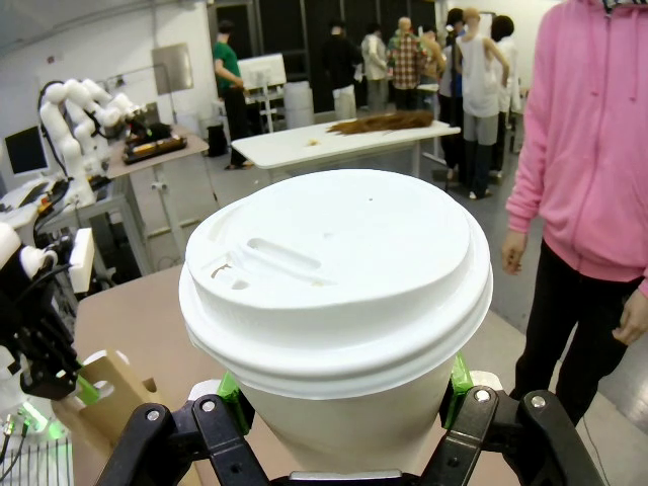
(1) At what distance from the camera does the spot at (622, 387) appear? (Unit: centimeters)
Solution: 127.5
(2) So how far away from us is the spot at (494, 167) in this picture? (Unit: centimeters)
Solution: 337.8
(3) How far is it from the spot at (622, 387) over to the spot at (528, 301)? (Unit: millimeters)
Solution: 788
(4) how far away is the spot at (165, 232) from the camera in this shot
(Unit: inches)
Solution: 116.8
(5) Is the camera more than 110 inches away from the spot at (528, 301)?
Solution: No.
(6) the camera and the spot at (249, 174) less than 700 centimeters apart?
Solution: Yes.
